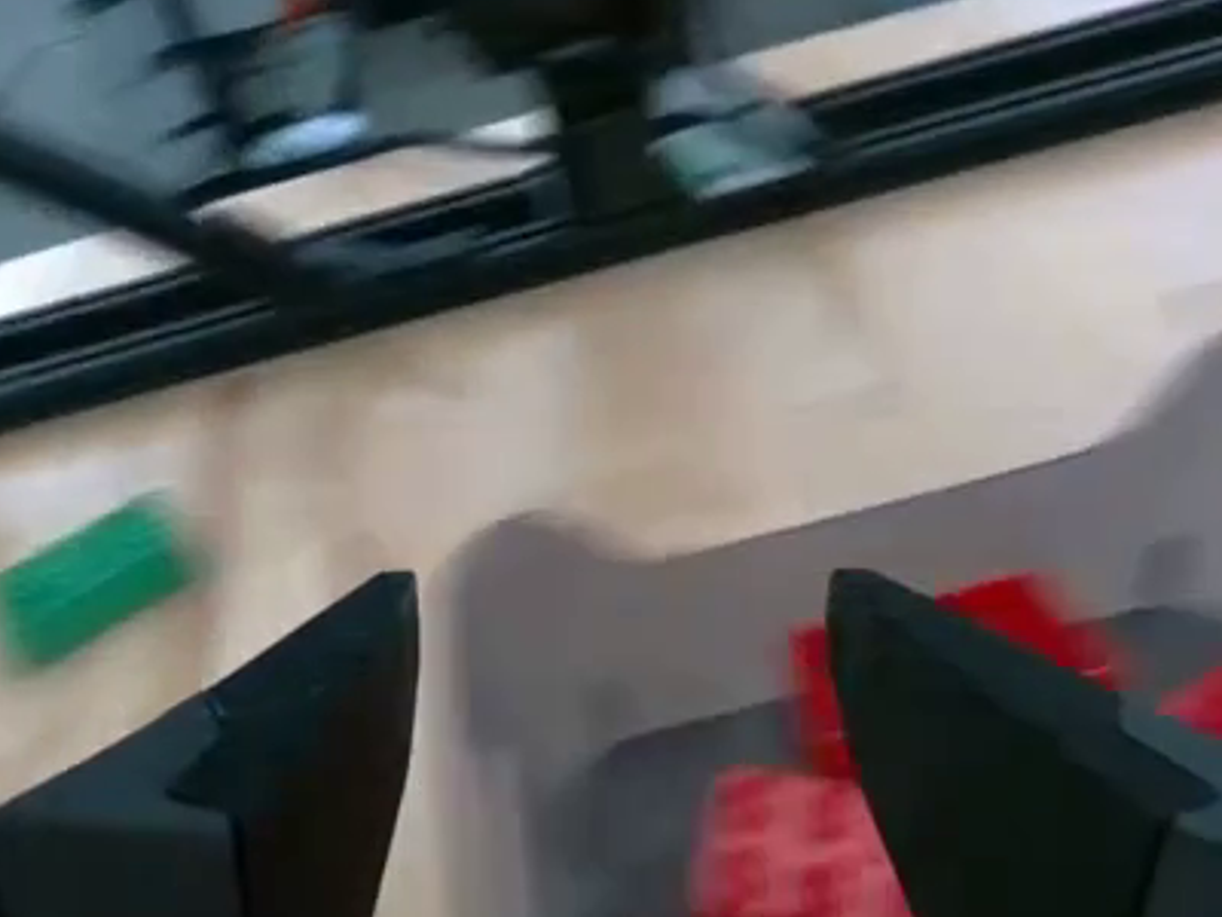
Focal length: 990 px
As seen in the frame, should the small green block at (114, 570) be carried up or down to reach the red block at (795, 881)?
down
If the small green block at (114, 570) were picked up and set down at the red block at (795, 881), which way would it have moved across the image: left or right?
right
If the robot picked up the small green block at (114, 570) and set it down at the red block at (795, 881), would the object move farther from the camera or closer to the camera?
closer
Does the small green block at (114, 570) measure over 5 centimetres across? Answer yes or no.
No
